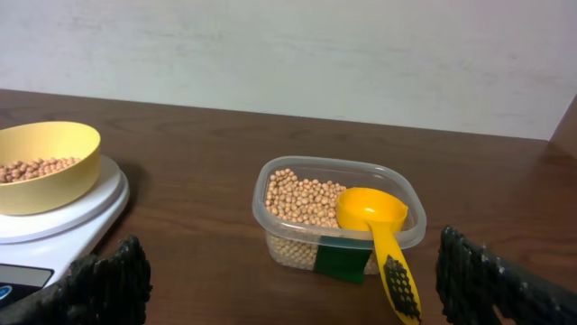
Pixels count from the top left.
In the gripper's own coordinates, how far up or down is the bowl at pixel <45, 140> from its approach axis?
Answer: The up/down offset of the bowl at pixel <45, 140> from the tool axis, in gripper coordinates, is 4.3 centimetres down.
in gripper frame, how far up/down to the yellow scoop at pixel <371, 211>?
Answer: The up/down move of the end effector in its own frame that lines it up with the yellow scoop at pixel <371, 211> is 9.5 centimetres down.
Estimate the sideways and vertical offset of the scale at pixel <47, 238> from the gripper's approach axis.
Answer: The in-plane displacement from the gripper axis to the scale at pixel <47, 238> amounts to 22.4 centimetres to the left and 10.7 centimetres down.
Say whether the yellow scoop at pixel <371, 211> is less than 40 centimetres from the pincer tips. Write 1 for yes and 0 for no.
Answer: 1
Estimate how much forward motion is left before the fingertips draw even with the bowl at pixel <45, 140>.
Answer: Along the gripper's pointing direction, the bowl at pixel <45, 140> lies ahead of the fingertips by 23.3 centimetres.
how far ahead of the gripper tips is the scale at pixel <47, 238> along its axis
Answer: The approach depth from the fingertips to the scale at pixel <47, 238> is about 14.3 centimetres.
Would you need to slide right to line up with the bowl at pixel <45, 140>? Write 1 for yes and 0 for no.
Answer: 0
